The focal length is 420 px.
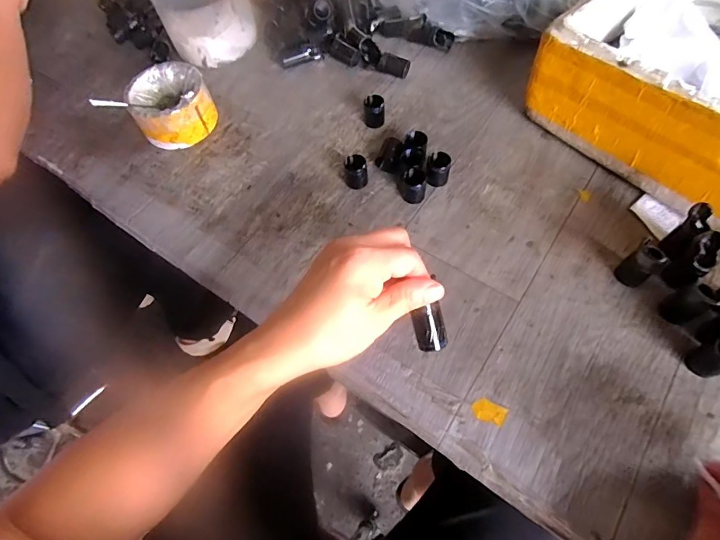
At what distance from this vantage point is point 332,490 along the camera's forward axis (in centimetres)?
101.9

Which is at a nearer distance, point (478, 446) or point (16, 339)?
point (478, 446)

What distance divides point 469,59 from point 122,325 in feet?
2.190

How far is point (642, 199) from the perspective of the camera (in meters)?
0.398

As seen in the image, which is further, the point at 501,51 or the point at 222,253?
the point at 501,51

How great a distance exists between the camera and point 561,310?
359 millimetres

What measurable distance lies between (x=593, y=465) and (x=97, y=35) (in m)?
0.750

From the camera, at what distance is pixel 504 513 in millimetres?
424

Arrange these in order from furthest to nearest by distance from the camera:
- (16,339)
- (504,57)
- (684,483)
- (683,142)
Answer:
1. (16,339)
2. (504,57)
3. (683,142)
4. (684,483)

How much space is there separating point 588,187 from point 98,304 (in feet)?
2.335

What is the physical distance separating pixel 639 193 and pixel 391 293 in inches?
11.25

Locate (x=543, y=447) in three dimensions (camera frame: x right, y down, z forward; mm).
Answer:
(134, 128, 313)

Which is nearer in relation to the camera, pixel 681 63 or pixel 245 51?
pixel 681 63

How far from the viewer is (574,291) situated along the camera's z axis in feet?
1.196

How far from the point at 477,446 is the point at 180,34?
1.828ft

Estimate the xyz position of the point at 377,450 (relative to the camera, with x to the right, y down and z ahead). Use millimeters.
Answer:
(43, 444, 1054)

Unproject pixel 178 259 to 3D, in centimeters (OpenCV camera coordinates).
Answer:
(-17.7, -1.1, 40.8)

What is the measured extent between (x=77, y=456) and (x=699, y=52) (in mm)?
581

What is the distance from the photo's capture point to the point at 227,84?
0.513 meters

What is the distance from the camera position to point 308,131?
46.8 cm

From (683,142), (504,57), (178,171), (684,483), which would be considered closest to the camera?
(684,483)

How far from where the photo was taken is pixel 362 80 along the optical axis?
0.499 meters

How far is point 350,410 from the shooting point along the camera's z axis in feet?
3.609
